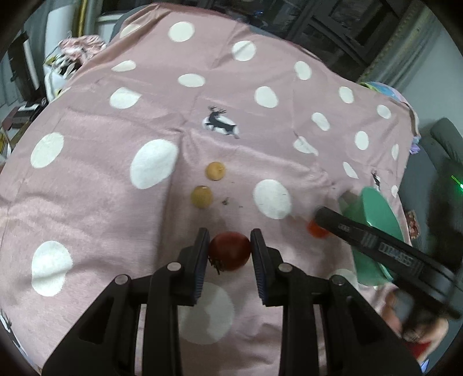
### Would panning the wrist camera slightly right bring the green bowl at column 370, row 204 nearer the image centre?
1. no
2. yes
2

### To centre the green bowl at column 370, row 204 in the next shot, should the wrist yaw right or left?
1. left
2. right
2

